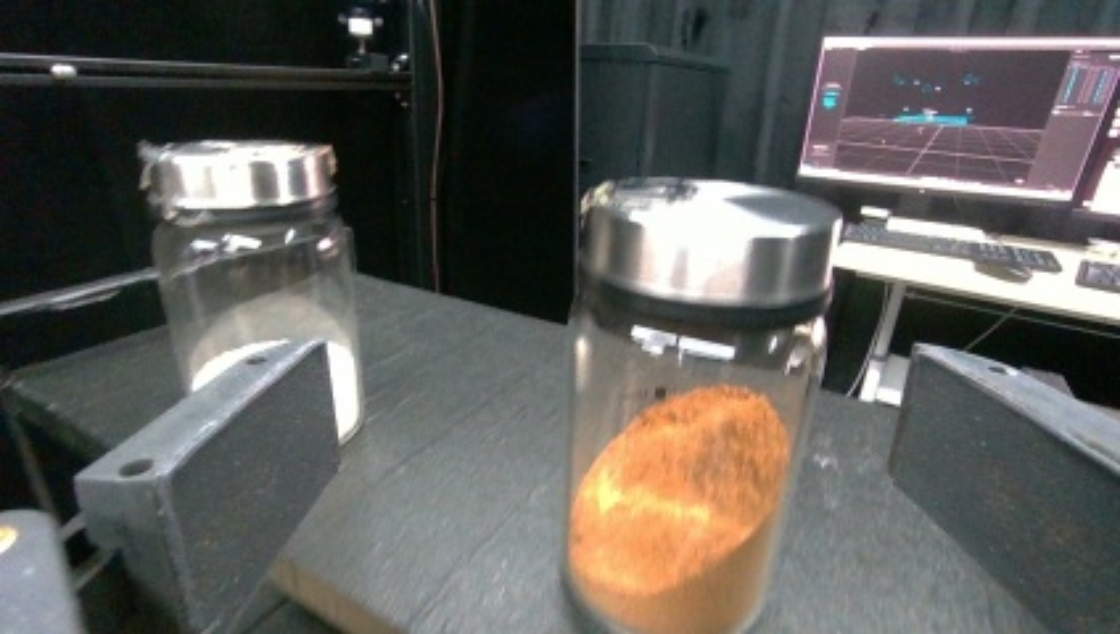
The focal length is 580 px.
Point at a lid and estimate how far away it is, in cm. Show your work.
Position in the image: (204, 175)
Endpoints: (235, 144), (238, 208)
Apparent span = sqrt((238 - 235)^2 + (208 - 144)^2) = 64 px
Physical span ≈ 1.9 cm
Depth = focal length * physical span / apparent span = 580 * 1.9 / 64 = 17.2 cm
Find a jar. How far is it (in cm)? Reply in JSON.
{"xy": [249, 241], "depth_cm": 16.8}
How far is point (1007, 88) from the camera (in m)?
1.483
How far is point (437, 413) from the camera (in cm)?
23.4
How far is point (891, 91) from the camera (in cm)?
161.1
